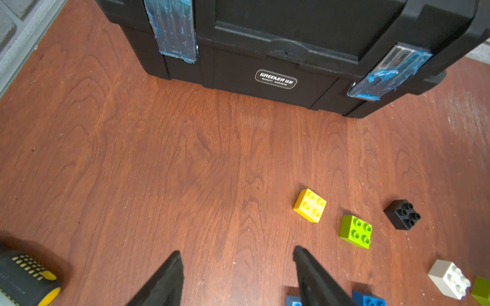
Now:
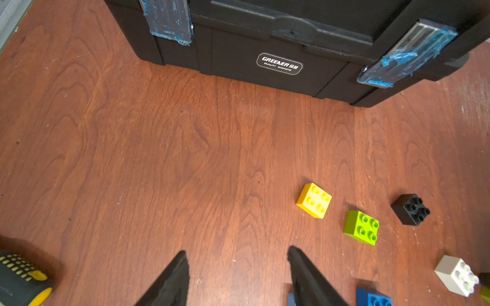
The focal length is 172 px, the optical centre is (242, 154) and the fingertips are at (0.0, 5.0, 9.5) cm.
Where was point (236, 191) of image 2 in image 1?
[236, 197]
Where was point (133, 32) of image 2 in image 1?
[143, 51]
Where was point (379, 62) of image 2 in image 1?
[365, 78]
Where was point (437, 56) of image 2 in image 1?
[416, 73]
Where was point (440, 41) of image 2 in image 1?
[417, 61]
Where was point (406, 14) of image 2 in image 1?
[386, 38]
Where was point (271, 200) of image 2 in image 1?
[270, 205]
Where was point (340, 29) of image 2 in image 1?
[328, 50]
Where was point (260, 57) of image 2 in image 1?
[258, 73]
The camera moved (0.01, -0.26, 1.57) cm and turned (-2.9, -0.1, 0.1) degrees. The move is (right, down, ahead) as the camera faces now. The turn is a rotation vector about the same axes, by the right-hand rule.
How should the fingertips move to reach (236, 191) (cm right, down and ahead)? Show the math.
Same point in image 1: (236, 197)
Lens distortion: small
Without the rotation = (236, 197) rotated by (2.9, 0.1, -0.1) degrees = (236, 188)
Shift in y = 188 - 191 = -3 px, too small to triangulate
Depth ≈ 23.0 cm
Right of the camera ≈ -0.8 cm
Down from the camera ≈ 4.7 cm
From the fingertips = (right, down, depth) - fingertips = (-0.8, 4.7, 23.0) - (0.0, 5.0, 9.5) = (-0.8, -0.3, 13.5) cm
If I closed now, would that point be between the fingertips? no
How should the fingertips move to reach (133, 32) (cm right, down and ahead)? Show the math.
Same point in image 1: (143, 51)
Lens distortion: small
Without the rotation = (143, 51) rotated by (2.9, 0.1, -0.1) degrees = (140, 39)
Shift in x = 140 - 133 = 7 px, too small to triangulate
Depth ≈ 20.6 cm
Right of the camera ≈ -13.1 cm
Down from the camera ≈ -13.8 cm
From the fingertips = (right, down, depth) - fingertips = (-13.1, -13.8, 20.6) - (0.0, 5.0, 9.5) = (-13.1, -18.8, 11.1) cm
If I closed now, would that point be between the fingertips? no
